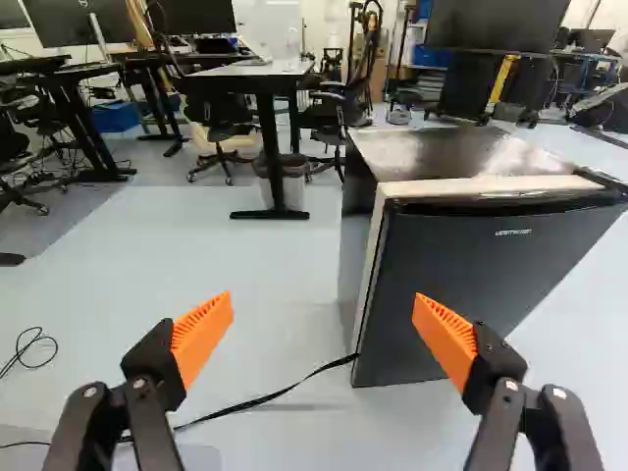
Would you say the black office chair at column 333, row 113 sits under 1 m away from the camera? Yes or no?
No.

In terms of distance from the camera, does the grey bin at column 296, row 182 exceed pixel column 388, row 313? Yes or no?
Yes.

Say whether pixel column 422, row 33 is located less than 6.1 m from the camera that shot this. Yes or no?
Yes.

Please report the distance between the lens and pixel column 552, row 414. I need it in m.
0.09 m.

